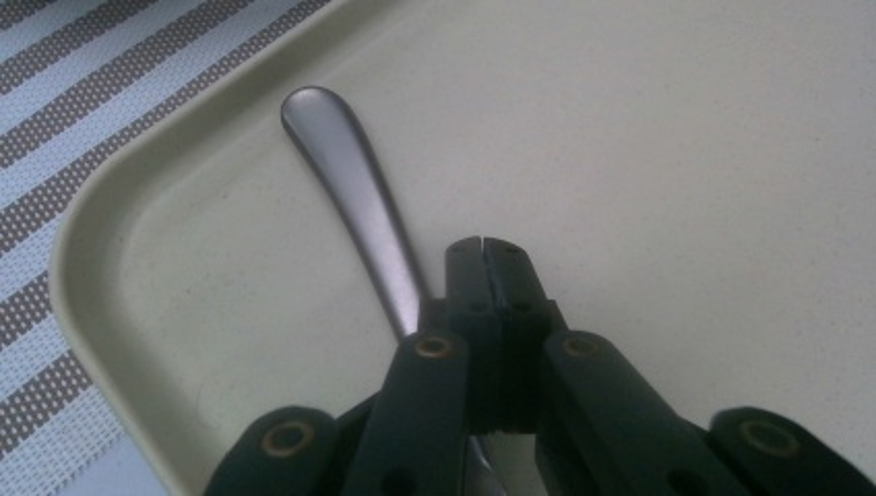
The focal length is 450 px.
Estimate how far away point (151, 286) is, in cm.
11.4
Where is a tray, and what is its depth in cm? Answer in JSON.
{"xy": [124, 311], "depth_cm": 11.1}
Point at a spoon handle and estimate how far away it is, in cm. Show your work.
Pixel: (352, 195)
Endpoints: (342, 218), (389, 193)
Span in the image = sqrt((389 - 342)^2 + (218 - 193)^2) = 53 px
Actual span: about 1.4 cm
Depth = focal length * actual span / span in the image = 450 * 1.4 / 53 = 11.9 cm
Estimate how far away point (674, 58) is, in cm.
13.5
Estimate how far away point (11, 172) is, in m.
0.126
